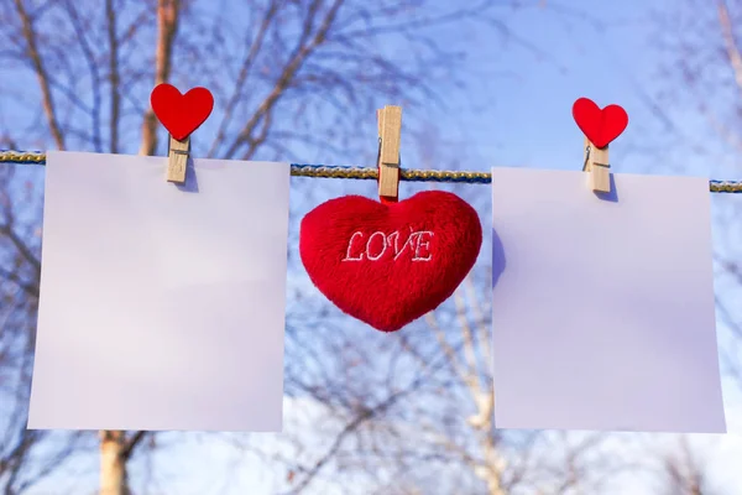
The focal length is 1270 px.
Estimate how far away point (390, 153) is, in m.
0.45
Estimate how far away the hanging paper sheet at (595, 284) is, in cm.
45.6
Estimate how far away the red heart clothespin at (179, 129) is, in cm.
44.6
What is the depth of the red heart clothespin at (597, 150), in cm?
46.2
